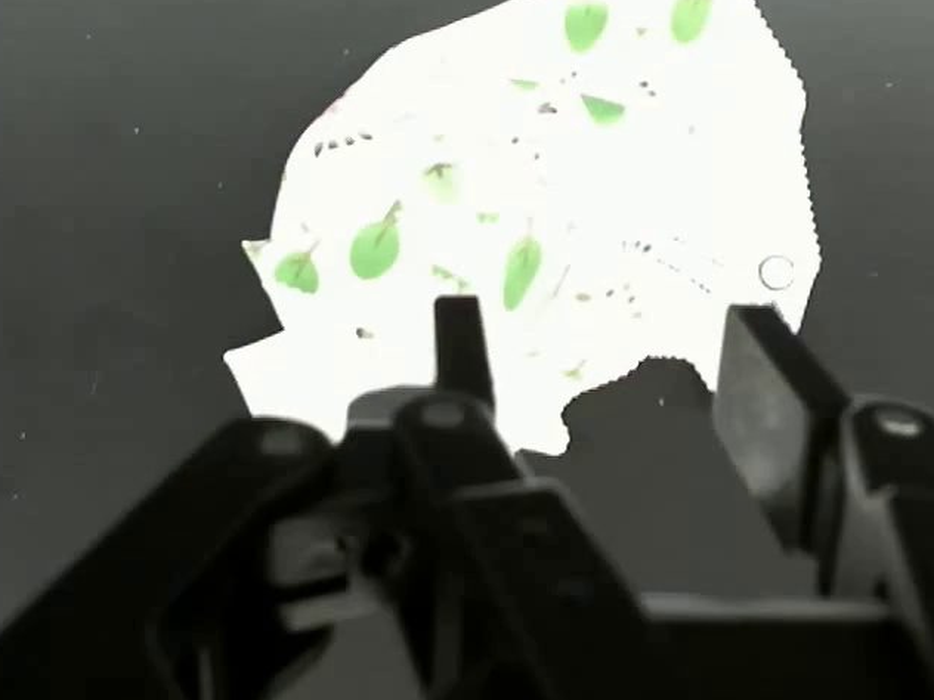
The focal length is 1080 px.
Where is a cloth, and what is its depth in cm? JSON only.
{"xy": [642, 183], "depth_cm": 30.9}
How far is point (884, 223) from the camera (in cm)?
31.0
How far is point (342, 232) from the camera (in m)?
0.316
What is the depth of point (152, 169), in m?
0.320
